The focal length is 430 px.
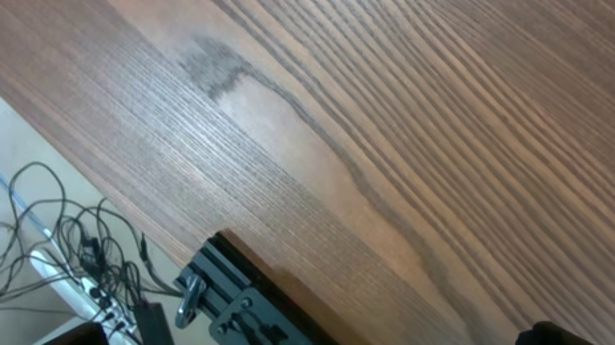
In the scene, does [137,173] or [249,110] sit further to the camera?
[137,173]

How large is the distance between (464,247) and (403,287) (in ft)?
0.187

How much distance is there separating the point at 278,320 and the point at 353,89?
0.188 m

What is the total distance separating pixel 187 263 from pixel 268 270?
0.263 feet

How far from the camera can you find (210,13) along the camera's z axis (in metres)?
0.332

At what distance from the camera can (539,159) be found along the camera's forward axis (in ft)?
0.914

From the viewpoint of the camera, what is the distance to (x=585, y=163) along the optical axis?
27.0 centimetres

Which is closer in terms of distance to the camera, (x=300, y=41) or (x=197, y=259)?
(x=300, y=41)

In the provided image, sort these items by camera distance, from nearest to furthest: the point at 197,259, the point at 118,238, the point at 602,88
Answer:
the point at 602,88
the point at 197,259
the point at 118,238

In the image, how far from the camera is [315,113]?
1.056 feet

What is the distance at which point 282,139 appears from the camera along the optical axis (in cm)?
33.5

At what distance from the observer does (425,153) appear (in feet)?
0.991

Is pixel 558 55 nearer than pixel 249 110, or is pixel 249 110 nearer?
pixel 558 55

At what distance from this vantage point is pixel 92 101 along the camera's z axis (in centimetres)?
38.6

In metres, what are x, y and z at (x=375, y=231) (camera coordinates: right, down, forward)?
(0.052, 0.045, 0.327)

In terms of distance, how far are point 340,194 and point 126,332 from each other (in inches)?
61.12

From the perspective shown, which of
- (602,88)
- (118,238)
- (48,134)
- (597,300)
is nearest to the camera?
(602,88)

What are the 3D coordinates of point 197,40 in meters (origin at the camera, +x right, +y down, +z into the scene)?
(-0.085, -0.102, 0.340)

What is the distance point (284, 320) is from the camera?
33.6cm

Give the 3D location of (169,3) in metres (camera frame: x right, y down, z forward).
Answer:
(-0.106, -0.130, 0.341)

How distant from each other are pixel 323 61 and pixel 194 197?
16.0 cm

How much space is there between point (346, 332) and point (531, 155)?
0.200 metres

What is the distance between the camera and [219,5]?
32.8 cm
